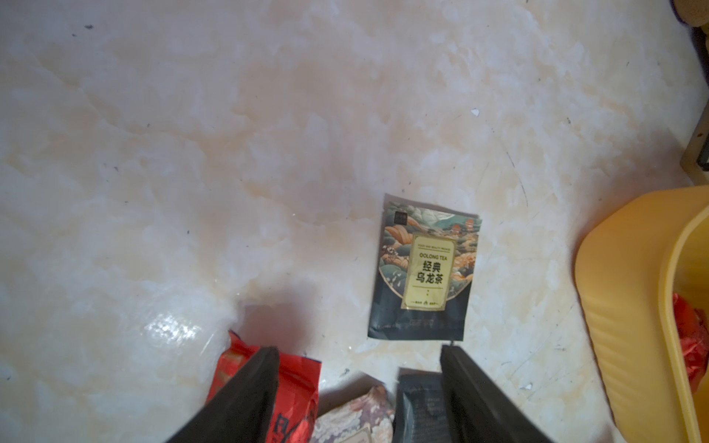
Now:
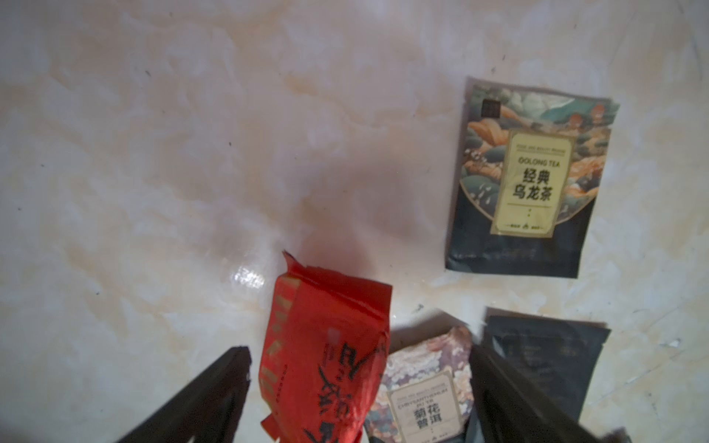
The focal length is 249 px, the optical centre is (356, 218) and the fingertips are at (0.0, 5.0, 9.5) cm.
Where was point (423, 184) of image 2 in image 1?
[352, 269]
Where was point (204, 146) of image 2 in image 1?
[162, 232]
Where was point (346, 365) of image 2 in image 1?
[279, 434]
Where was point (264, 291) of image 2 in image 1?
[205, 365]
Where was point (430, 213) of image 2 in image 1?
[357, 292]
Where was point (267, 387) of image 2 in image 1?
out of view
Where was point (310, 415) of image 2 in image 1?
out of view
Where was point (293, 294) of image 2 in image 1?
[235, 369]
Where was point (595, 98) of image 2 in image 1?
[468, 213]
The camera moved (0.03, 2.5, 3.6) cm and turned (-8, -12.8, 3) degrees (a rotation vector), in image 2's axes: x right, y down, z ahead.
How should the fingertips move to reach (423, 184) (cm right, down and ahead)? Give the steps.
Same point in image 1: (352, 269)
Lens distortion: small, but non-square pixels can throw off triangulation
Depth by eye ~ 13.1 cm
Right of the camera = (x - centre x) * depth / focal length = (423 - 356) * 13.1 / 249 = 3.5 cm
Down from the camera = (y - centre y) * depth / focal length = (184 - 218) * 13.1 / 249 = -1.8 cm
From the fingertips = (right, down, depth) - fingertips = (3.5, -1.8, 13.1) - (0.0, 5.0, 9.5) = (3.5, -6.8, 3.6) cm
Between the fingers? no
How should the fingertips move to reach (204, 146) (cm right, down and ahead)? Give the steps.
Same point in image 1: (162, 232)
Lens distortion: small, but non-square pixels can throw off triangulation
Depth by eye ~ 12.2 cm
Right of the camera = (x - centre x) * depth / focal length = (204 - 356) * 12.2 / 249 = -7.4 cm
Down from the camera = (y - centre y) * depth / focal length = (146 - 218) * 12.2 / 249 = -3.5 cm
From the fingertips = (right, down, depth) - fingertips = (-7.4, -3.5, 12.2) - (0.0, 5.0, 9.5) = (-7.4, -8.5, 2.7) cm
Between the fingers? no
